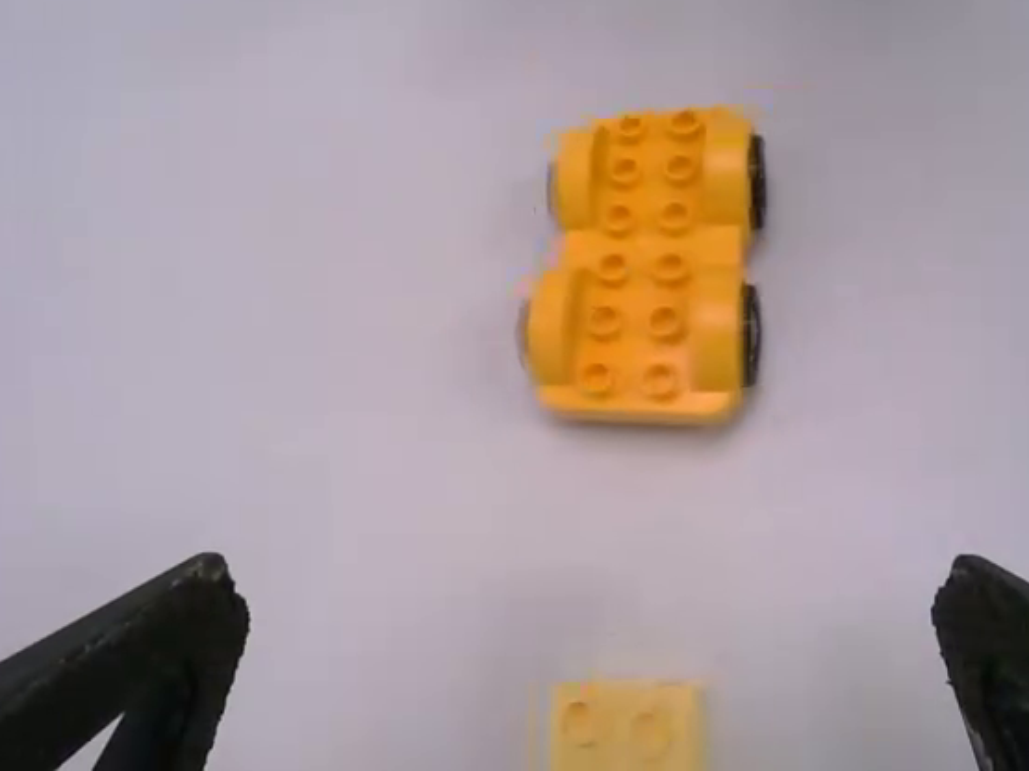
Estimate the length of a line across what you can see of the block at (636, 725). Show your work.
Actual span ≈ 3.3 cm
Opposite edges: (551, 725), (705, 725)
Apparent span = 705 − 551 = 154 px
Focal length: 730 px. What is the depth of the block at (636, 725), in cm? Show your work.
Depth = focal length × actual span / apparent span = 730 × 3.3 / 154 = 15.6 cm
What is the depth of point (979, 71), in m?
0.219
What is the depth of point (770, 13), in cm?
25.0
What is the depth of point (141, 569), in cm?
22.5
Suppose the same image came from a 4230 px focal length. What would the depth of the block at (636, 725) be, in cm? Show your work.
Depth = focal length × actual span / apparent span = 4230 × 3.3 / 154 = 90.6 cm
